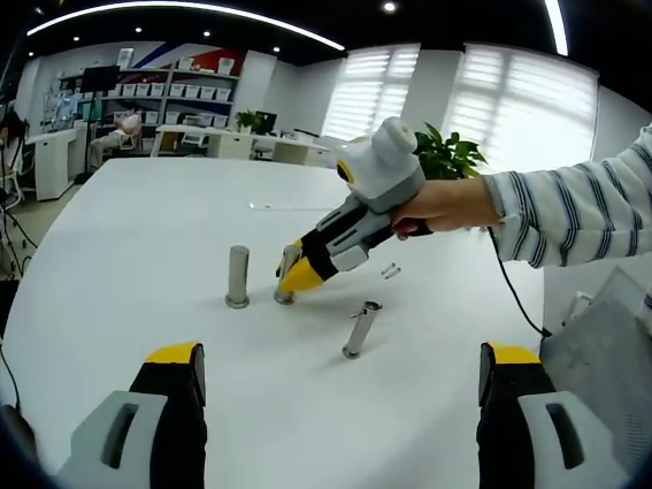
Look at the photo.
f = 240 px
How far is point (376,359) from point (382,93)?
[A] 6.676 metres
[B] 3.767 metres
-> [B] 3.767 metres
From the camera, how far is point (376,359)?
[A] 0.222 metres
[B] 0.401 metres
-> [A] 0.222 metres
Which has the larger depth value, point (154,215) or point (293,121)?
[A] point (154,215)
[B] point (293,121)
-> [B] point (293,121)
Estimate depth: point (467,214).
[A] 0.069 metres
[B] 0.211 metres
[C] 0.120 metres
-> [B] 0.211 metres
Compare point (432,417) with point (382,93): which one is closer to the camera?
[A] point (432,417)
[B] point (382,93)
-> [A] point (432,417)
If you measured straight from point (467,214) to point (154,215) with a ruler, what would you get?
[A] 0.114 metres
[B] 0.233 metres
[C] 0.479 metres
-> [C] 0.479 metres
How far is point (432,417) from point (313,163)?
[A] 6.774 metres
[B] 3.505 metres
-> [B] 3.505 metres
